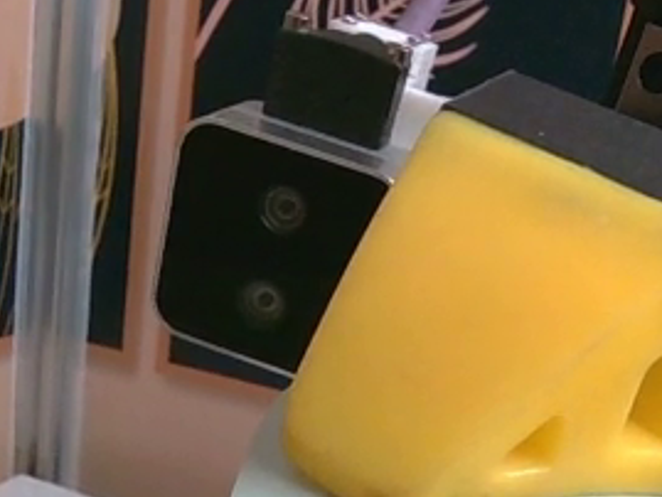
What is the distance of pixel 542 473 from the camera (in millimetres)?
77

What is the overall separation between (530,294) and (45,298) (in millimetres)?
772

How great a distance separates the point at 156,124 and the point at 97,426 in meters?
0.262

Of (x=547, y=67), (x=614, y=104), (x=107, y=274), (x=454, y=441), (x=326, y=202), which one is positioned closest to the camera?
(x=454, y=441)

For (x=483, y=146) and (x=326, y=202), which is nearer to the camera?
(x=483, y=146)

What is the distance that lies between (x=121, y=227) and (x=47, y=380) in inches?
5.67

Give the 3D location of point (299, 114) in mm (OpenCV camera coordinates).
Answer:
(-5, -23, 176)

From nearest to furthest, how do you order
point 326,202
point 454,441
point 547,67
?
1. point 454,441
2. point 326,202
3. point 547,67

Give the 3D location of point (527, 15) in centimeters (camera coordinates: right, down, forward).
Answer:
(13.4, -15.6, 67.1)

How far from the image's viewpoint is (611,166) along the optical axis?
0.088m

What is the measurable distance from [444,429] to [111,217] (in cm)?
75.8

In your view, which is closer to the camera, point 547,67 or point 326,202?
point 326,202

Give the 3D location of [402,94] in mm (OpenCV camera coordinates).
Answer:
(13, -27, 178)

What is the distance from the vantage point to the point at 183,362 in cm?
80.0

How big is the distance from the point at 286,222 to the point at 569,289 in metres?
0.098

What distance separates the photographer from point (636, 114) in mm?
144

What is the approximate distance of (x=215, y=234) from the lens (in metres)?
0.175

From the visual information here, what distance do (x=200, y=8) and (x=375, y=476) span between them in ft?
2.357

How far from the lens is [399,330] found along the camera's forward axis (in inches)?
3.14

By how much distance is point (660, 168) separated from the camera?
9.2 centimetres

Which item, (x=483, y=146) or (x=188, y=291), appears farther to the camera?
(x=188, y=291)

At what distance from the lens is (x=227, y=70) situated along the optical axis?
755mm

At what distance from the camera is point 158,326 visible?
805mm
